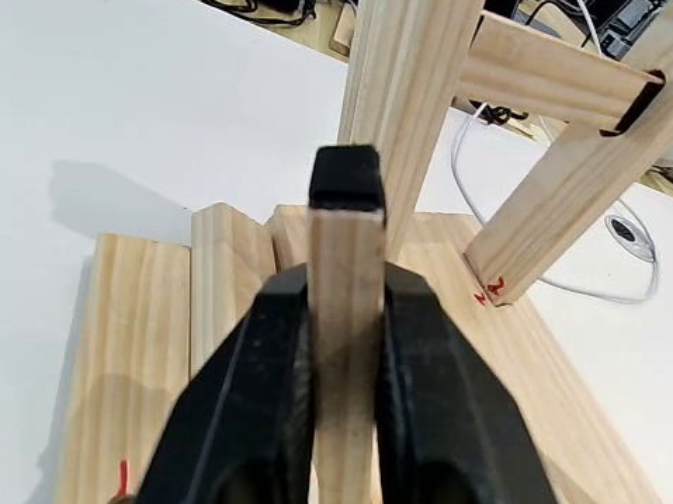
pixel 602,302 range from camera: 326 mm
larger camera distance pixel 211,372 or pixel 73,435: pixel 73,435
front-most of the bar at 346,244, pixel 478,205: the bar at 346,244
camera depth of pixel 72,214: 202 mm
